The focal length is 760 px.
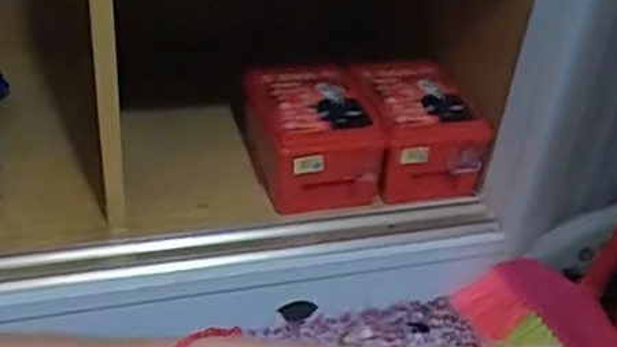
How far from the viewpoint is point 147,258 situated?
2.729ft

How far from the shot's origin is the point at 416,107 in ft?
3.030

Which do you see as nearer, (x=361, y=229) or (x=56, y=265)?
(x=56, y=265)

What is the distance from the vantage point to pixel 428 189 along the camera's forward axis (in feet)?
3.047

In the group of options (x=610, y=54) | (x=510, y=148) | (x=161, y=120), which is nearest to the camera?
(x=610, y=54)

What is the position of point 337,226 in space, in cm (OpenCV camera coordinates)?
(3.5, 6.3, 90.5)

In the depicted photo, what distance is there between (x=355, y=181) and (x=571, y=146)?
25.1cm

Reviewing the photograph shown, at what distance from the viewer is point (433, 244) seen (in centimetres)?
92.1

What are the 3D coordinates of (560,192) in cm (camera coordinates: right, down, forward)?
(30.3, 2.3, 91.0)

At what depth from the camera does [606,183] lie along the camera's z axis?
914 millimetres

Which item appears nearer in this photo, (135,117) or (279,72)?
(279,72)

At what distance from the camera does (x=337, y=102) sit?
90.5cm

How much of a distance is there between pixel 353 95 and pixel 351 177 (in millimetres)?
100

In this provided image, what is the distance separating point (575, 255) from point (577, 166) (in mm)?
105

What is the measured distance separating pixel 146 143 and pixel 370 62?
366 millimetres

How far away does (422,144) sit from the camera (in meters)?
0.892

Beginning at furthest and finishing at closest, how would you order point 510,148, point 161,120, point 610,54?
point 161,120
point 510,148
point 610,54

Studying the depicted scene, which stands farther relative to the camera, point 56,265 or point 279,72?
point 279,72

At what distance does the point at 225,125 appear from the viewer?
1.097 metres

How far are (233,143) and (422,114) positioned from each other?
0.305 m

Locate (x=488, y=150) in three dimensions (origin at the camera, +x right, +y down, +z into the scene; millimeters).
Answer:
(217, -28, 910)

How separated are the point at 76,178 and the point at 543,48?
57.2 centimetres

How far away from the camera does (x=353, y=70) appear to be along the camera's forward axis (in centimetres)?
96.1
